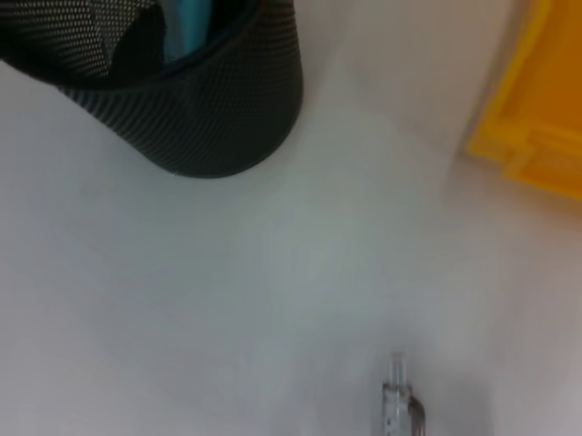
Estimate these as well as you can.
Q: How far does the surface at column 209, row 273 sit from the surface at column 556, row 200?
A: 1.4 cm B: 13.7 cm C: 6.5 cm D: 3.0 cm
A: B
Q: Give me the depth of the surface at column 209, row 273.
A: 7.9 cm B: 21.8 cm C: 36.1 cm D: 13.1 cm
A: B
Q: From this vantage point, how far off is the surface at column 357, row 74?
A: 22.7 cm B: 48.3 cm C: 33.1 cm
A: A
